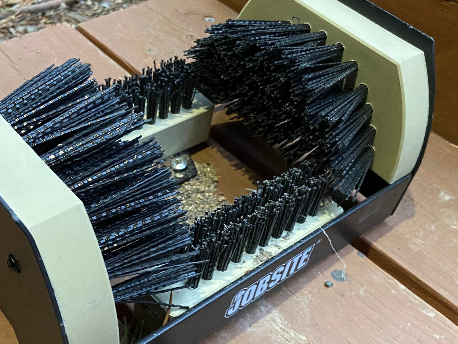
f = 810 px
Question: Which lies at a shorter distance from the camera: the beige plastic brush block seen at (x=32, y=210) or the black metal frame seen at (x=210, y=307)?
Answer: the beige plastic brush block

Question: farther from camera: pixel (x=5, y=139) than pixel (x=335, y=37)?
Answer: no

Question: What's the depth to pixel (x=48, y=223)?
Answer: roughly 377 millimetres

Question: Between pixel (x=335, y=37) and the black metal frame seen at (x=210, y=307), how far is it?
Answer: roughly 199 millimetres

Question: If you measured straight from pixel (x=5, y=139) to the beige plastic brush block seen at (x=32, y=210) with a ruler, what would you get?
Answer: roughly 50 millimetres

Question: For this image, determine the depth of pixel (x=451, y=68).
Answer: roughly 628 millimetres

